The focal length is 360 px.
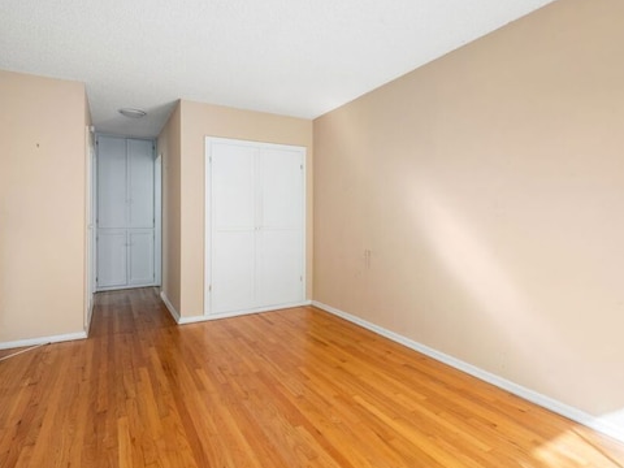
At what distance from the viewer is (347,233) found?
423 centimetres

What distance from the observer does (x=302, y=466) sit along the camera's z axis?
177 centimetres

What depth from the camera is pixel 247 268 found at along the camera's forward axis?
15.0 ft

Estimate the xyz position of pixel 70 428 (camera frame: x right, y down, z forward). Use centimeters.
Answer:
(-136, 110, 215)

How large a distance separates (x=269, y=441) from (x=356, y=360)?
1.23 m

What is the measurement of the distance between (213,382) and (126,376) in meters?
0.70

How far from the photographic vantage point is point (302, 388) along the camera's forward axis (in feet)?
8.41

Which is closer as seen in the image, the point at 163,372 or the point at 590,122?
the point at 590,122

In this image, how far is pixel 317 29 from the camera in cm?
252

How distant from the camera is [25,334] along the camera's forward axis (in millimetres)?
3533

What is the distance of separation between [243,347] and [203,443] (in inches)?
55.8

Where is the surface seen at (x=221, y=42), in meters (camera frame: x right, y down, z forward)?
(-0.68, -1.47, 2.75)

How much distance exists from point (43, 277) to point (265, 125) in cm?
286

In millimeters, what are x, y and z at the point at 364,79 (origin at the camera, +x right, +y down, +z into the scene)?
(526, -1516, 3463)

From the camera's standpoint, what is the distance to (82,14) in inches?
95.2

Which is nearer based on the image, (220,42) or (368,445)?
(368,445)

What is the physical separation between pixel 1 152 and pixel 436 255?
13.1 ft

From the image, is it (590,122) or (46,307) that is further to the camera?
(46,307)

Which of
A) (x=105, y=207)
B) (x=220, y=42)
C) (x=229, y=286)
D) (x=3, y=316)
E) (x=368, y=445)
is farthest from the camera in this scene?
(x=105, y=207)

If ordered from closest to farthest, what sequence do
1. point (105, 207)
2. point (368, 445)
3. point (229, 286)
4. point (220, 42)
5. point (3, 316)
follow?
1. point (368, 445)
2. point (220, 42)
3. point (3, 316)
4. point (229, 286)
5. point (105, 207)

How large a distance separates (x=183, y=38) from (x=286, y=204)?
243 cm

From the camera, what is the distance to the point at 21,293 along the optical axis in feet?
11.5

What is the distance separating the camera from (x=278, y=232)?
4.75m
